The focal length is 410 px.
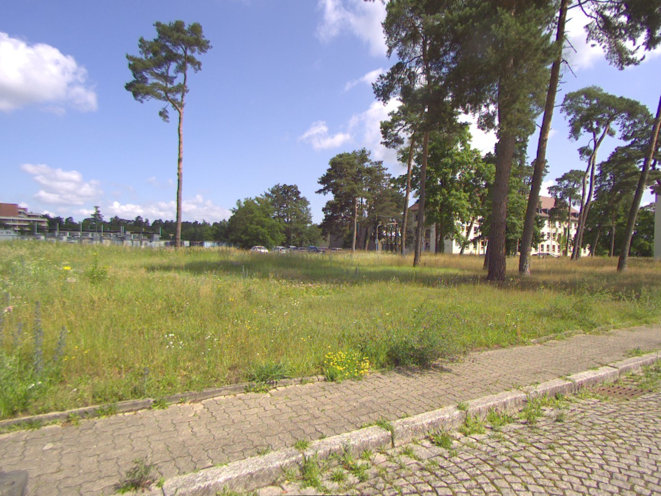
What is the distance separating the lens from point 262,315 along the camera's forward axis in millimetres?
8434

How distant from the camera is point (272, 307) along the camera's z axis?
9484 millimetres

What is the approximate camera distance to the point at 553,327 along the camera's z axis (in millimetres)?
7444

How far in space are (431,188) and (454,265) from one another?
2779cm

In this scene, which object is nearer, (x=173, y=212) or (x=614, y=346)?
(x=614, y=346)

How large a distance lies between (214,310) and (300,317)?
1.61m

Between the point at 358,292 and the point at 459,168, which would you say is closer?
the point at 358,292

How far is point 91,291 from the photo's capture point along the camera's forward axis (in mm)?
8547

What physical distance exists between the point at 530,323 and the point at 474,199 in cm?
4865

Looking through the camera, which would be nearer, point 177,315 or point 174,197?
point 177,315

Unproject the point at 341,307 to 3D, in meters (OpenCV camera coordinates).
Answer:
(0.25, 1.31, 9.36)

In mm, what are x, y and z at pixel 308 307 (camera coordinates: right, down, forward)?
(-515, 1332, 9424)

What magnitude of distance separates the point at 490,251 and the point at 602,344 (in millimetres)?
9747

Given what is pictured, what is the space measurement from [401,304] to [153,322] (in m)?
5.23

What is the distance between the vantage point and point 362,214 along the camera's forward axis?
254 ft

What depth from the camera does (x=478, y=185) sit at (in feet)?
174

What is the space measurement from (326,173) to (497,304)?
4440 cm

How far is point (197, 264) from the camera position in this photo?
19.4m

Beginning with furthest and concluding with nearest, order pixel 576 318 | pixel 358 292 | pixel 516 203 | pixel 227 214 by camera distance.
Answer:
pixel 227 214 > pixel 516 203 > pixel 358 292 > pixel 576 318

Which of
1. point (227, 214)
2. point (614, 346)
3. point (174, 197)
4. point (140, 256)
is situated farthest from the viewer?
point (227, 214)

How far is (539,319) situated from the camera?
25.8 feet

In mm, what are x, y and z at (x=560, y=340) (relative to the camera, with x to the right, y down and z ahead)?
(3839, 1489, 6860)

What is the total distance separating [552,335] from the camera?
7214 millimetres
